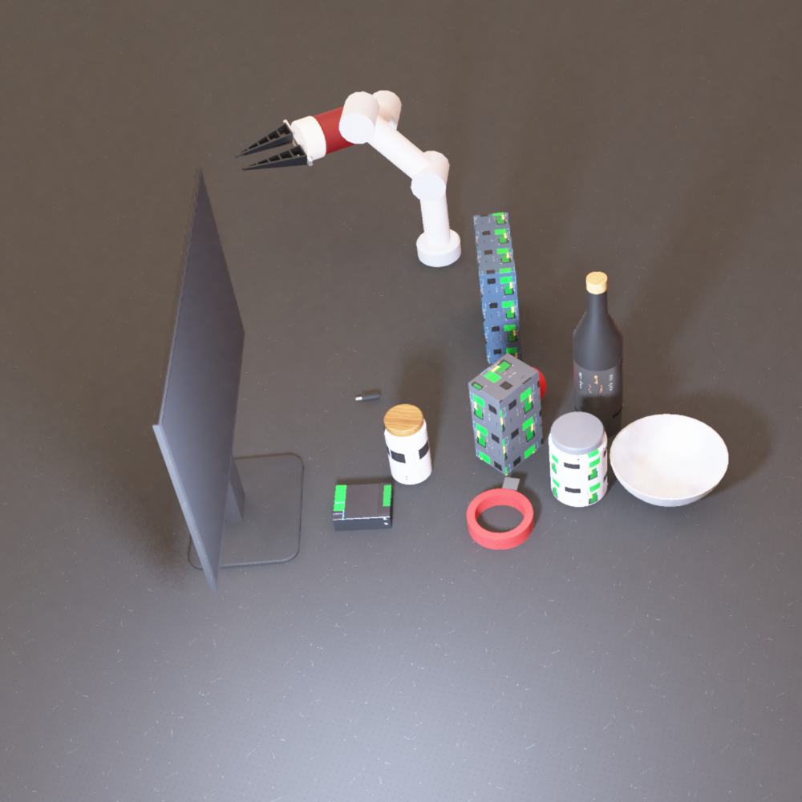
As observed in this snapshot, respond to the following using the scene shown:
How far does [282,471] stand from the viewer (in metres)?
2.12

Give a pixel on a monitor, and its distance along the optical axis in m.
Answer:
(210, 419), 1.842 m

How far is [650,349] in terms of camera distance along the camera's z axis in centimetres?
223.6

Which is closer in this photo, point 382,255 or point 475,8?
point 382,255

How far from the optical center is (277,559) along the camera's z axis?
1.99 m

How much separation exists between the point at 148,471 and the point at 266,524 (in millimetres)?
254

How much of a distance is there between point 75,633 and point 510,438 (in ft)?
2.34

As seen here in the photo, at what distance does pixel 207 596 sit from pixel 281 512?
178mm

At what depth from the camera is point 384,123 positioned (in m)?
2.29

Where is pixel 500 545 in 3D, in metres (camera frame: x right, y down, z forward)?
(0.147, 0.215, 1.961)

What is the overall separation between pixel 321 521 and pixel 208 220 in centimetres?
49.3

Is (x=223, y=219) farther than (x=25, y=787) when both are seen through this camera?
Yes

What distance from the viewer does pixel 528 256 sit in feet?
8.04

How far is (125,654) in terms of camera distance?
1911mm

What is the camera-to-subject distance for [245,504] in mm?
2078

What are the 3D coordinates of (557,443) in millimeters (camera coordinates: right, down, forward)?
(230, 62, 1932)

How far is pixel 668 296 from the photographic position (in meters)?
2.33
